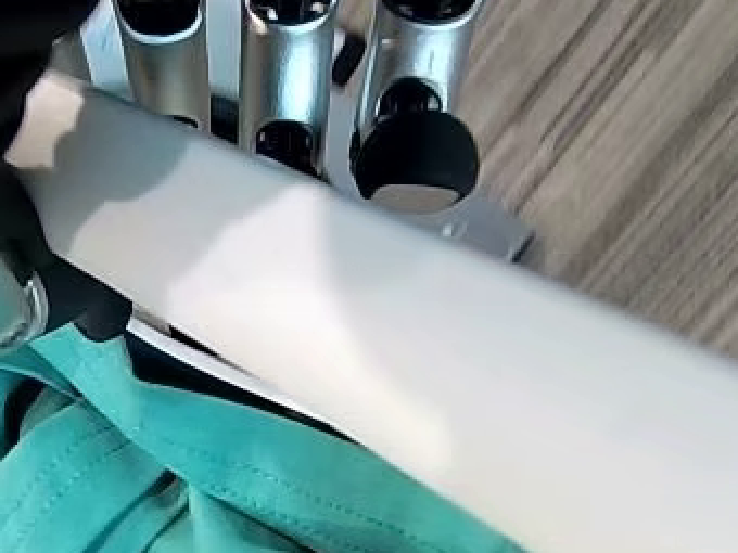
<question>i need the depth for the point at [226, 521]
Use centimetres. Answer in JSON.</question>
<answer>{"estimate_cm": 13.0}</answer>
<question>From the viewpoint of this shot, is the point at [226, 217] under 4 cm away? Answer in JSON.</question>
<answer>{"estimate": false}</answer>
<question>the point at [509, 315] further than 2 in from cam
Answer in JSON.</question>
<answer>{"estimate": true}</answer>
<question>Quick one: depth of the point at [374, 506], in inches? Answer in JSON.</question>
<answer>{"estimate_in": 5.1}</answer>
